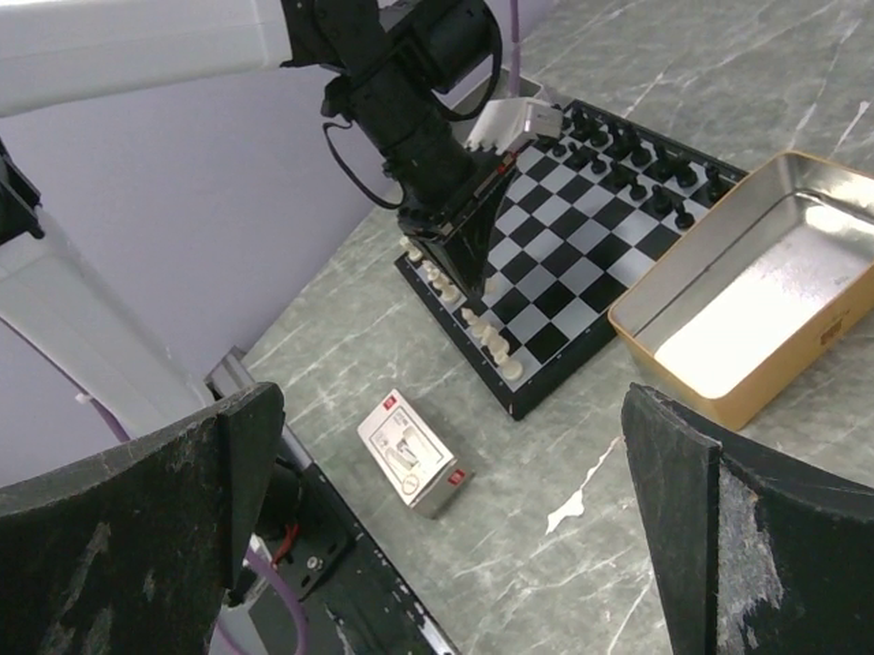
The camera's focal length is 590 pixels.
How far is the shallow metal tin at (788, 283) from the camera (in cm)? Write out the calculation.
True size ≈ 13.0 cm
Edge pixels: (715, 206), (838, 336)
Size in pixels = √((838 − 715)² + (336 − 206)²) = 179 px
Depth = focal length × true size / size in pixels = 590 × 13.0 / 179 = 42.8 cm
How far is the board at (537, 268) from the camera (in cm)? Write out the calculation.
True size ≈ 28.3 cm
Edge pixels: (454, 344), (678, 142)
Size in pixels = √((678 − 454)² + (344 − 142)²) = 302 px
Depth = focal length × true size / size in pixels = 590 × 28.3 / 302 = 55.3 cm
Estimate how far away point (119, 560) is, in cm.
8.2
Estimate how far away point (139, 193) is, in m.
0.662
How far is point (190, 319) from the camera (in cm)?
75.0
